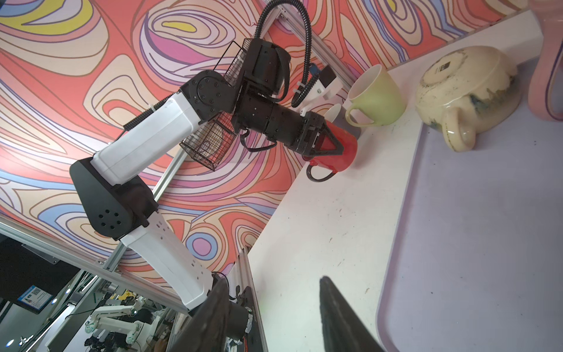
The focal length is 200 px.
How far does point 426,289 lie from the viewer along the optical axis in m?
0.226

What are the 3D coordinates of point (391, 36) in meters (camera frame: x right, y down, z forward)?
(0.332, -0.354, 0.535)

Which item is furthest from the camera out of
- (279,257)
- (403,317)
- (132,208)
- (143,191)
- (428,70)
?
(279,257)

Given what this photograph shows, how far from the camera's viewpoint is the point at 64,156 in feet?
1.993

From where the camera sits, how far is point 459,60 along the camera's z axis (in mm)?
248

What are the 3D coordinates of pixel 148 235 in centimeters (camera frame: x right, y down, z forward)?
(-22.2, 10.4, 36.0)

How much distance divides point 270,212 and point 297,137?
0.487m

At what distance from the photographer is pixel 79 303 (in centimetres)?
76.1

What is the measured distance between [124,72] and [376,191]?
2.528 feet

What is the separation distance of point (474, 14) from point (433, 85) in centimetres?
29.5

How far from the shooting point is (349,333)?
61 millimetres

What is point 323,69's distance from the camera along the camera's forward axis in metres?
0.336

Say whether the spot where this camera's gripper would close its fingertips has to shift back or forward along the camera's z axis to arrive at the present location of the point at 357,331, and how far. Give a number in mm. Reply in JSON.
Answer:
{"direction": "back", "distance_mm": 33}

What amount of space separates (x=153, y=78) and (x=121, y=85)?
0.317 ft

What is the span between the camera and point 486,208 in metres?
0.221

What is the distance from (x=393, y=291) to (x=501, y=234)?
0.413 ft

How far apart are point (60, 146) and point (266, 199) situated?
2.202 ft

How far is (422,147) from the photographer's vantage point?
1.091 feet

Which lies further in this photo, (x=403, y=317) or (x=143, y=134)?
(x=143, y=134)

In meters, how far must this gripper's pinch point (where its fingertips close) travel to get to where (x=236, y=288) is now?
0.552

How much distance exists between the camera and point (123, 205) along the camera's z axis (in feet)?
1.061

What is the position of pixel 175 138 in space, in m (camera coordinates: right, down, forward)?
(-0.153, -0.056, 0.318)

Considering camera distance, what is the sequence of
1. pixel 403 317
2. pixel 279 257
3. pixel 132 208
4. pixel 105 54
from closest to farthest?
1. pixel 403 317
2. pixel 132 208
3. pixel 279 257
4. pixel 105 54

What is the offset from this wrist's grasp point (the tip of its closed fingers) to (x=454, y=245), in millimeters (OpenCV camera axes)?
(213, 26, 132)

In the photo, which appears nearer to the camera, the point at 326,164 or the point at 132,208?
the point at 132,208

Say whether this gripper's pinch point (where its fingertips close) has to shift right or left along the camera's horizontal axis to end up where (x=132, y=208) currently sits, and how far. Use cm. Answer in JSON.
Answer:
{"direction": "left", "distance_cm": 23.5}

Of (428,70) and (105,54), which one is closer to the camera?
(428,70)
